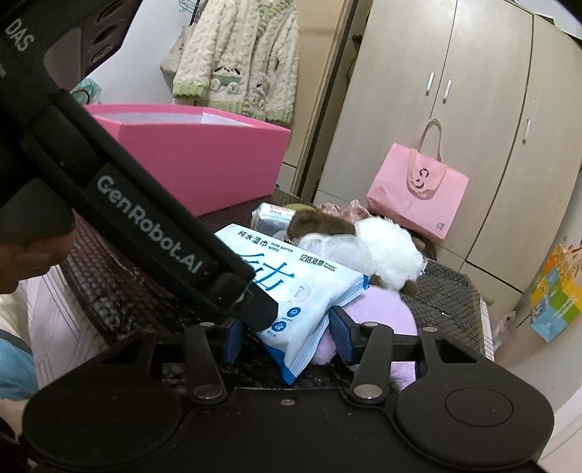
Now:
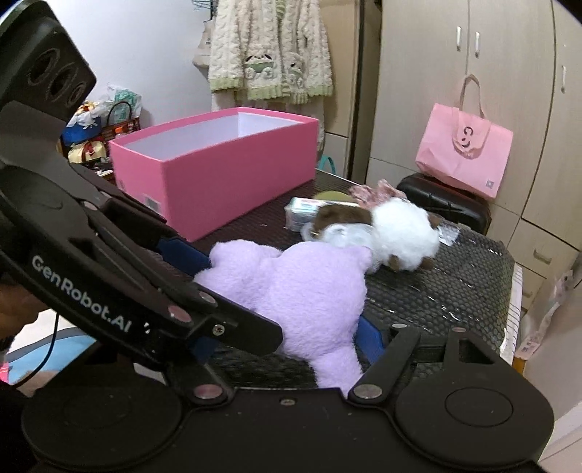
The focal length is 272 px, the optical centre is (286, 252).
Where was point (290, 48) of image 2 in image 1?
[260, 67]
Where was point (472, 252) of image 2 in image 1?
[442, 283]
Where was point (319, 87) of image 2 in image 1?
[279, 112]
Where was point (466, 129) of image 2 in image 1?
[422, 171]
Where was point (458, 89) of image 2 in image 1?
[419, 132]
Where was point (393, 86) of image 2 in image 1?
[354, 122]
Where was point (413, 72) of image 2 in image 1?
[376, 111]
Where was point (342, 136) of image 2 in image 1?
[291, 166]
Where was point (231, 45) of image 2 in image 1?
[205, 51]
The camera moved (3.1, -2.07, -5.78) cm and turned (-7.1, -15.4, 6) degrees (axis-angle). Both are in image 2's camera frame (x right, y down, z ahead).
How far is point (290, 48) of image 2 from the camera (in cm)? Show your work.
Same point in image 1: (260, 67)
Lens distortion: too large to triangulate
Depth by eye ≈ 90.1 cm
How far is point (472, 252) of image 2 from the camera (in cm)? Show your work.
Same point in image 1: (442, 283)
Lens distortion: too large to triangulate
Depth by eye ≈ 30.7 cm
